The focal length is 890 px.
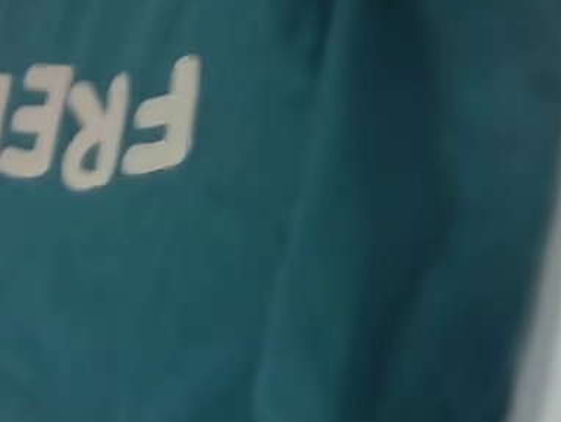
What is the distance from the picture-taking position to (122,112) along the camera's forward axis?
37.3 centimetres

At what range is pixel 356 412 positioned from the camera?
0.786 ft

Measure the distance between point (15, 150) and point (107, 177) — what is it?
6.4 centimetres

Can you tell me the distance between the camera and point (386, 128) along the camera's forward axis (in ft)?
0.899

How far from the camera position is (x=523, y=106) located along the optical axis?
10.73 inches

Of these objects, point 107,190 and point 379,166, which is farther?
point 107,190

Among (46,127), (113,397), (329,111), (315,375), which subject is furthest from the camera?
(46,127)

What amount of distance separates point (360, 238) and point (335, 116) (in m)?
0.043

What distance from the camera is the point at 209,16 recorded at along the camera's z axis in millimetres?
361

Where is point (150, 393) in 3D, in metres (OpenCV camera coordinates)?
(-0.047, 0.066, 0.316)

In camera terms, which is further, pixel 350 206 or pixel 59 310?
pixel 59 310

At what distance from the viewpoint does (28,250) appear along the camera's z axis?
1.238 ft

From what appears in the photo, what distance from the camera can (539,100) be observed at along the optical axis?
271mm

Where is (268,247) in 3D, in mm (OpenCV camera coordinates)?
(-4, 13, 309)

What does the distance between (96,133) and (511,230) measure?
0.190 meters

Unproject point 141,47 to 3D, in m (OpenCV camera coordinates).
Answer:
(-0.059, -0.069, 0.378)

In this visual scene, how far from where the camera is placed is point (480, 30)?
0.939 ft

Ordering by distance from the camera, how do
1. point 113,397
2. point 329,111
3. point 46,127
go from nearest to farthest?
point 329,111, point 113,397, point 46,127

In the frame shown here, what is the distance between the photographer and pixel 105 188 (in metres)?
0.364

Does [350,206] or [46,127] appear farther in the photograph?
[46,127]

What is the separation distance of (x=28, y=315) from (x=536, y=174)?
0.212m

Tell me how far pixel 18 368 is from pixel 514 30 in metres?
0.228
